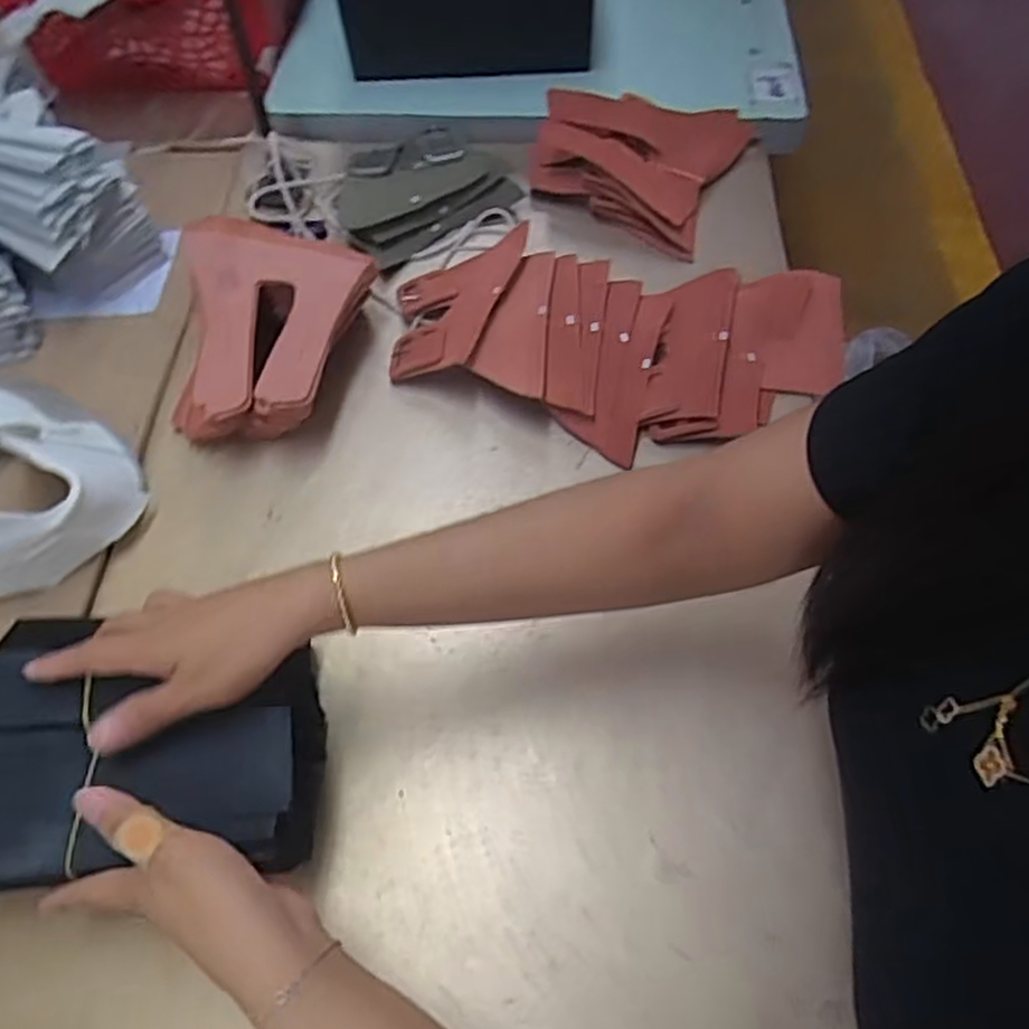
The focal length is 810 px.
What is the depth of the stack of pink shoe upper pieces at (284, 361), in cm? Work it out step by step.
Edges: (248, 221), (248, 438)
Real size ~ 17.4 cm
Size in the image = 438 - 221 = 217 px
Depth = focal length * real size / size in the image = 810 * 17.4 / 217 = 64.9 cm
